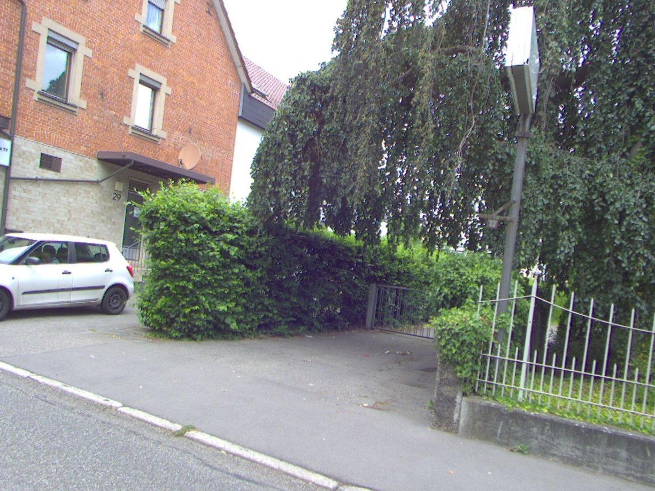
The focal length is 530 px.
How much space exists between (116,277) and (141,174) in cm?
664

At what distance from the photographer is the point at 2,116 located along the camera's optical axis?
1206 centimetres

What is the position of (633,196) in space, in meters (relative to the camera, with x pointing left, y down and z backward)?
(-4.27, -0.65, -7.56)

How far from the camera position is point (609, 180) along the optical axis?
305 inches

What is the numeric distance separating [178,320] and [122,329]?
1.16 m

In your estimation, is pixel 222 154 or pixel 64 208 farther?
pixel 222 154

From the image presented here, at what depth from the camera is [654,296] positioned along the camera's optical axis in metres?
7.56

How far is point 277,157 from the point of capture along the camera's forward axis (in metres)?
8.82

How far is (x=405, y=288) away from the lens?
16114mm

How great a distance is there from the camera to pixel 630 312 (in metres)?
7.88

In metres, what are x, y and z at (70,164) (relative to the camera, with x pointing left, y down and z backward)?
(7.02, -2.11, -14.37)

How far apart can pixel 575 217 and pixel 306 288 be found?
6086 millimetres

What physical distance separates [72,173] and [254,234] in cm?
700

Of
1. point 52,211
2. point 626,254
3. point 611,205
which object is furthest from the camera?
point 52,211

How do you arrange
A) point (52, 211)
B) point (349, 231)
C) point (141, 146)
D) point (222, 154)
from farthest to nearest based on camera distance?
point (222, 154), point (141, 146), point (52, 211), point (349, 231)

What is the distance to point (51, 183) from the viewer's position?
549 inches

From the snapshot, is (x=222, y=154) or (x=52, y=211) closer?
(x=52, y=211)

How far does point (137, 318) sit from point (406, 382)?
5898 mm

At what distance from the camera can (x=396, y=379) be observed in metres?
7.92

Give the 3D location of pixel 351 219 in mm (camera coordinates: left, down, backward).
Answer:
(-559, -592, -12726)

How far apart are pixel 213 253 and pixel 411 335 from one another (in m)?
6.67

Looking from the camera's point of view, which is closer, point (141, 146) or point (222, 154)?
point (141, 146)

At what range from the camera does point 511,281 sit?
5777mm
